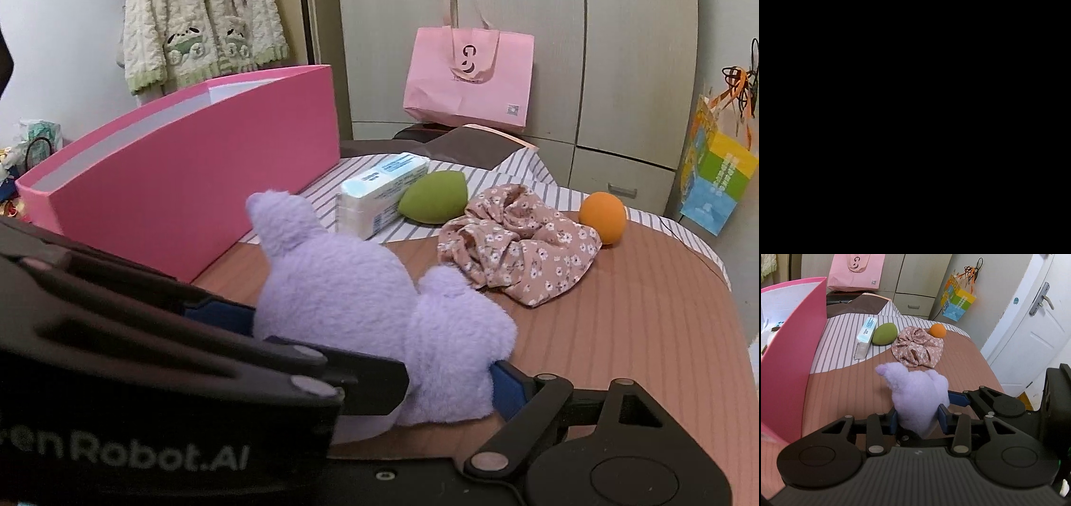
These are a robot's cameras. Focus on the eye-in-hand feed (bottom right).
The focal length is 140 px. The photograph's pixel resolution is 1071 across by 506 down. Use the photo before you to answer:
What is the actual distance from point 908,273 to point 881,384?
0.953m

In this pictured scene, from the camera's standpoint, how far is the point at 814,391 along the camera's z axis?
0.170 m

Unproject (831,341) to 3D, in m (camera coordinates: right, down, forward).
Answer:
(-0.169, -0.064, 0.244)

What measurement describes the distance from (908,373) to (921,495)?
11.1 cm

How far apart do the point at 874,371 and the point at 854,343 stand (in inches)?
3.22

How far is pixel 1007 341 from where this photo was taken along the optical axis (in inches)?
26.18

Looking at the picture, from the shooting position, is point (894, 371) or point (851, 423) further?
point (894, 371)

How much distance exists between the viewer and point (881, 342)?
26.3cm

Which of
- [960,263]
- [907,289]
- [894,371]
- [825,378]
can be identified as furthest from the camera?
[907,289]

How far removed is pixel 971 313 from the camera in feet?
2.358

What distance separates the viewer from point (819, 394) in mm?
170

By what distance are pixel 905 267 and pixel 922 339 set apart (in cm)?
84.4

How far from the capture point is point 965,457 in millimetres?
54

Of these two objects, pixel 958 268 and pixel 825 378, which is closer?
pixel 825 378

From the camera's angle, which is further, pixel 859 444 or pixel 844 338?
pixel 844 338

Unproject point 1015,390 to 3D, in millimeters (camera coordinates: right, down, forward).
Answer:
(947, 159, 1161)

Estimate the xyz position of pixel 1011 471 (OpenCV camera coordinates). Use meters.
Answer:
(0.038, 0.039, 0.039)

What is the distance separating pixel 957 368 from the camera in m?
0.300

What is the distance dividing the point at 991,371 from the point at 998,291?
1.559 ft

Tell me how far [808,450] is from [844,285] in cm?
86.9

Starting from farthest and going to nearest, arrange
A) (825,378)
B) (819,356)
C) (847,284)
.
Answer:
(847,284)
(819,356)
(825,378)

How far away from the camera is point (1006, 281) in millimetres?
474

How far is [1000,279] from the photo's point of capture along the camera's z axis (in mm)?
505
